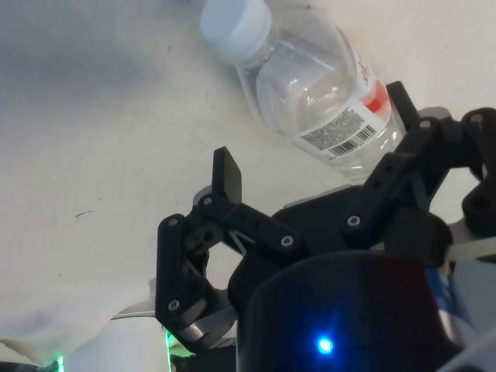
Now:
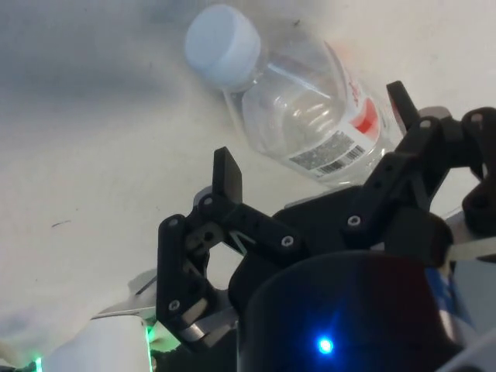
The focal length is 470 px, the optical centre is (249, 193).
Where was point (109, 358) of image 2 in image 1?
[128, 358]
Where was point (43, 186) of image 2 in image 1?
[67, 173]
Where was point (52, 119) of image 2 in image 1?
[76, 103]
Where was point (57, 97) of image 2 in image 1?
[81, 80]
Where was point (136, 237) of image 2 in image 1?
[156, 232]
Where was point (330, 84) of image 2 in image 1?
[339, 61]
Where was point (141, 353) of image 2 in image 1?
[160, 357]
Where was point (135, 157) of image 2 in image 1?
[154, 145]
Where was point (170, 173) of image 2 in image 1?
[188, 164]
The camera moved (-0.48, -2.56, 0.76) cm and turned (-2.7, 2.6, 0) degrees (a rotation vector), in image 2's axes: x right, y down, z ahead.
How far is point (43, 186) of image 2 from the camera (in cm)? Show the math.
In image 1: (67, 173)
Lens distortion: small
Without the rotation = (67, 173) rotated by (2.7, -2.6, 0) degrees = (41, 150)
Shift in y = 150 - 186 = -36 px
Pixels from centre = 150 - 193 = -43 px
Depth = (focal length × move down - pixels from centre × move ahead) / shift = (470 × (-2.56) - (-43) × 0.76) / (-36) = (-1203.2 - (-32.68)) / (-36) = -1170.52 / (-36) = 32.5 cm
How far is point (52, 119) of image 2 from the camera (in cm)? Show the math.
In image 1: (76, 103)
Lens distortion: small
Without the rotation = (76, 103) rotated by (2.7, -2.6, 0) degrees = (49, 78)
Shift in y = 78 - 119 = -41 px
Pixels from centre = 78 - 193 = -115 px
Depth = (focal length × move down - pixels from centre × move ahead) / shift = (470 × (-2.56) - (-115) × 0.76) / (-41) = (-1203.2 - (-87.4)) / (-41) = -1115.8 / (-41) = 27.2 cm
